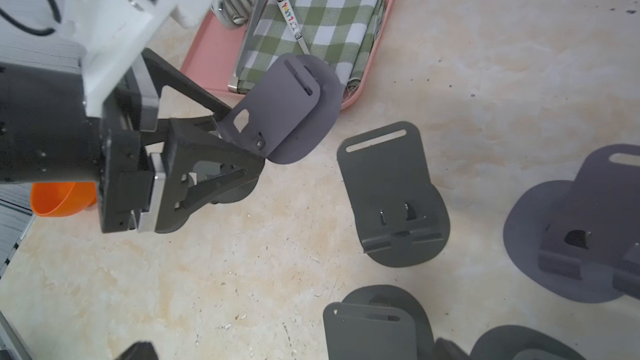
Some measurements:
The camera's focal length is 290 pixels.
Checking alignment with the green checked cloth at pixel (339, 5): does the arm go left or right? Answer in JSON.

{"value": "right"}

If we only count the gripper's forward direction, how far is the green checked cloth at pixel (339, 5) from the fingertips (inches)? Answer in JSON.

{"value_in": 14.3}

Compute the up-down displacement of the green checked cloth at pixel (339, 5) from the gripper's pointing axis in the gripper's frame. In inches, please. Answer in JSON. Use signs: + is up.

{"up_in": 4.2}

